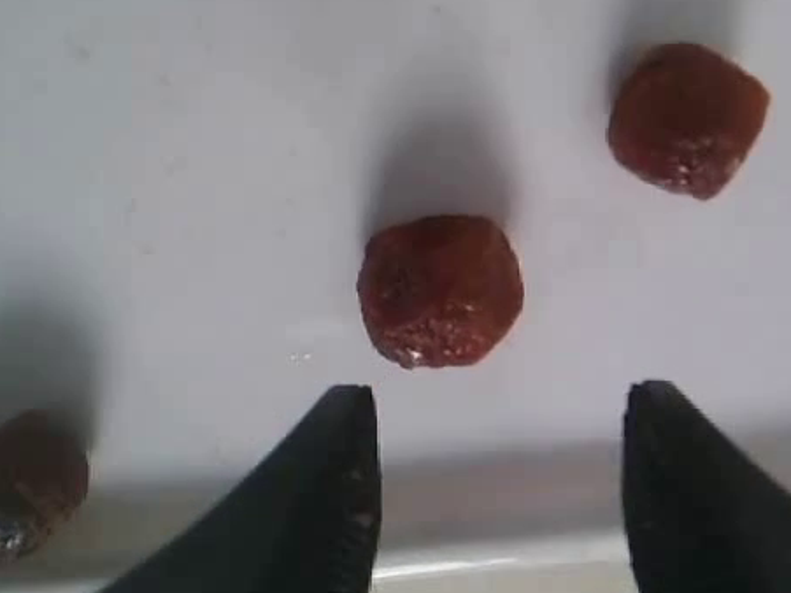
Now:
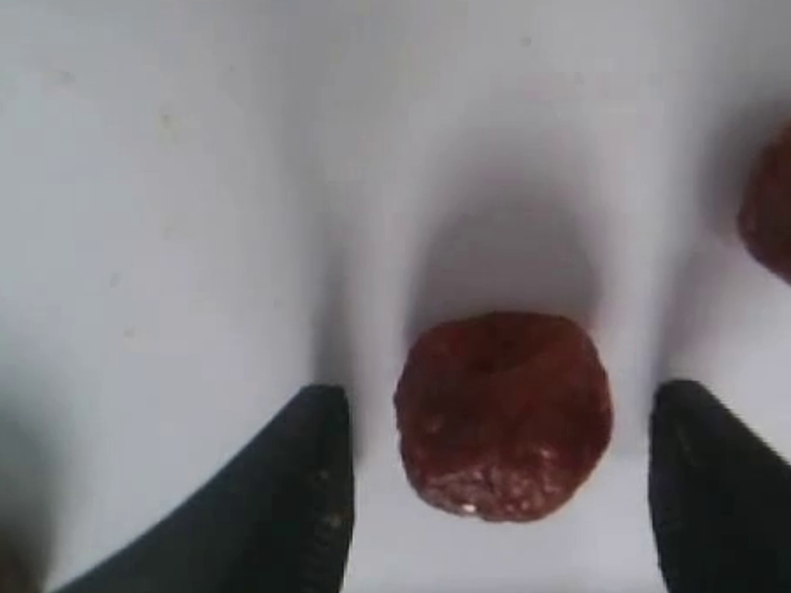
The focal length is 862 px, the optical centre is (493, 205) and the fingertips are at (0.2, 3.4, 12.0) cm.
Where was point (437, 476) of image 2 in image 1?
[390, 329]
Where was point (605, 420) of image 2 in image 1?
[518, 291]
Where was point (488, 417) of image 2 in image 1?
[426, 284]
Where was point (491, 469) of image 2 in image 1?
[430, 320]
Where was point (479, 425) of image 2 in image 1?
[420, 290]
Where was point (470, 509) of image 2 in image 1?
[418, 356]
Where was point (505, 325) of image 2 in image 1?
[440, 224]
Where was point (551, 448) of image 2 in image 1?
[475, 304]
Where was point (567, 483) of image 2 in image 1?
[490, 334]
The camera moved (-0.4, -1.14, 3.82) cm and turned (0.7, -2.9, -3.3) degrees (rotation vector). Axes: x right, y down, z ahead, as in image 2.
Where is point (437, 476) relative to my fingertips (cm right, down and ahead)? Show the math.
Match in image 1: (390, 329)
Lens distortion: small
With the camera's turn undone = (390, 329) rotated by (-0.7, 2.9, 3.3) degrees = (427, 334)
Parallax in y = 334 - 476 = -142 px
Pixels from centre = 334 - 205 = 129 px
Depth = (focal length * move down - pixels from centre * move ahead) / parallax = (862 * (-1.14) - 129 * 3.82) / (-142) = (-982.68 - 492.78) / (-142) = -1475.46 / (-142) = 10.4 cm
Right of the camera = (x - centre x) * depth / focal length = (437 - 493) * 10.4 / 862 = -0.7 cm
Down from the camera = (y - centre y) * depth / focal length = (476 - 205) * 10.4 / 862 = 3.3 cm
From the fingertips = (right, down, depth) - fingertips = (-0.7, 3.3, 10.4) - (0.2, 3.4, 12.0) = (-0.9, -0.1, -1.6) cm
Between the fingers? yes
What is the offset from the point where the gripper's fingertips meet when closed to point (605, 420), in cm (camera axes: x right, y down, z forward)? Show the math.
Match in image 1: (518, 291)
Lens distortion: small
With the camera's turn undone = (518, 291) rotated by (-0.7, 2.9, 3.3) degrees = (556, 304)
Parallax in y = 304 - 420 = -116 px
Pixels from centre = 304 - 205 = 99 px
Depth = (focal length * move down - pixels from centre * move ahead) / parallax = (862 * (-1.14) - 99 * 3.82) / (-116) = (-982.68 - 378.18) / (-116) = -1360.86 / (-116) = 11.7 cm
Right of the camera = (x - centre x) * depth / focal length = (605 - 493) * 11.7 / 862 = 1.5 cm
Down from the camera = (y - centre y) * depth / focal length = (420 - 205) * 11.7 / 862 = 2.9 cm
From the fingertips = (right, down, depth) - fingertips = (1.5, 2.9, 11.7) - (0.2, 3.4, 12.0) = (1.3, -0.5, -0.3) cm
Between the fingers? yes
